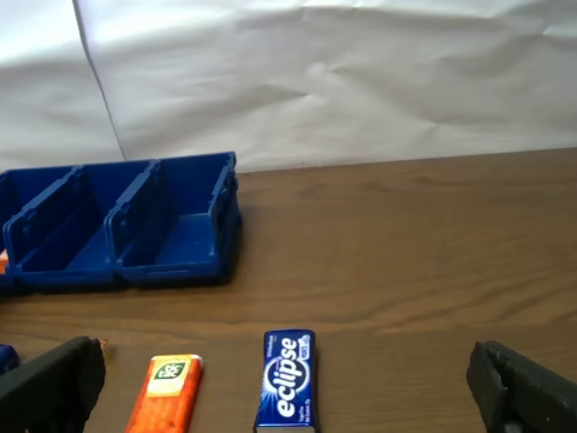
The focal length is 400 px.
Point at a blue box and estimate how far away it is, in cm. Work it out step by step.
Pixel: (286, 379)
Edge pixels: (262, 380), (311, 380)
Apparent span = 311 - 262 = 49 px
Real span ≈ 3.3 cm
Distance = focal length · real span / apparent span = 400 · 3.3 / 49 = 26.9 cm
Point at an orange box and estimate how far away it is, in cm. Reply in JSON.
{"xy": [167, 387], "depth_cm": 27.5}
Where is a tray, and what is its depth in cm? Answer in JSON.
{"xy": [88, 229], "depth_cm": 48.3}
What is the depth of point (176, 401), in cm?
26.5
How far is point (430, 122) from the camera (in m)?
0.579
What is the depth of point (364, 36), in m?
0.519
